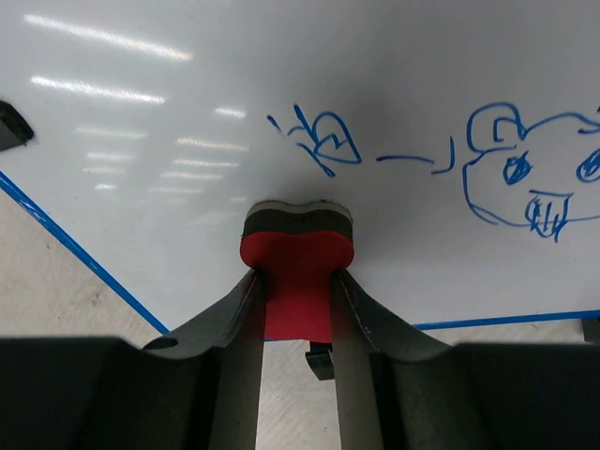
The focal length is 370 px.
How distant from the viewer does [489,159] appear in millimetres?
117

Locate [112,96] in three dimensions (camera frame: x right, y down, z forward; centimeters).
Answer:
(-5.5, -3.9, 10.5)

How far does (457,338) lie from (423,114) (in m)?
0.15

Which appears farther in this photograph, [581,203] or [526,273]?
[526,273]

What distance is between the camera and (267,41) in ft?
0.31

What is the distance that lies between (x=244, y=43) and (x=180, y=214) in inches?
2.79

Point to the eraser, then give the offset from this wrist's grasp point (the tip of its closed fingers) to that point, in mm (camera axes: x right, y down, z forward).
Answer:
[297,253], offset (0, -9, -18)

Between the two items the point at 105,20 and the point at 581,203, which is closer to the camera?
the point at 105,20

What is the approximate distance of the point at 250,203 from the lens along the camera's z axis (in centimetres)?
13.4

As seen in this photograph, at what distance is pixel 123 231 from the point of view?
0.493 ft

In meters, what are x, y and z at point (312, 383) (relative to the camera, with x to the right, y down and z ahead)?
(0.008, 0.102, 0.242)

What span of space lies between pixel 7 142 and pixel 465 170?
147 mm

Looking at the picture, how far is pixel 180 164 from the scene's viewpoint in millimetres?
123

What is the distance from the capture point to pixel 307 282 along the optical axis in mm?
142

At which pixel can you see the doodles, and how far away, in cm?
(526, 173), 12.0 cm

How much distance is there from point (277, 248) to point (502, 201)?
0.08m

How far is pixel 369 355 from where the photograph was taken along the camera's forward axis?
0.199 feet

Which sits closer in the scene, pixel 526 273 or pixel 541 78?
pixel 541 78

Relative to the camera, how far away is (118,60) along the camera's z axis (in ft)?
0.32
